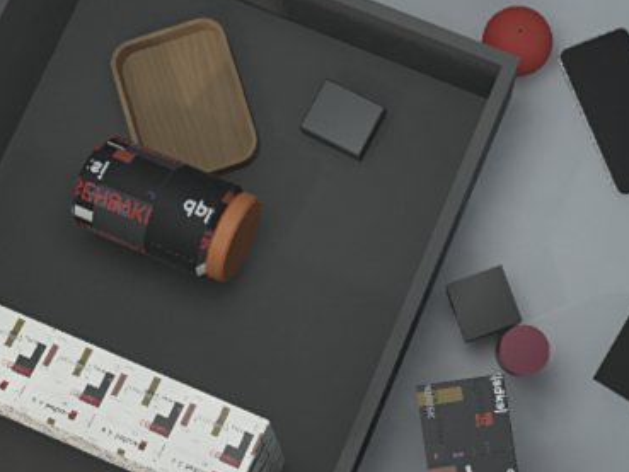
If you measured straight from the point at (449, 307) to the tray at pixel (188, 97) with a ruler, what would you get? Measure in m.
0.291m
If you measured straight from the point at (317, 459) to the point at (362, 232) with a ruler, what would you get? Measure in m.
0.191m
If you measured straight from the point at (362, 63) to the point at (408, 200) with a ruler, what would you get? Measure in m.
0.128m
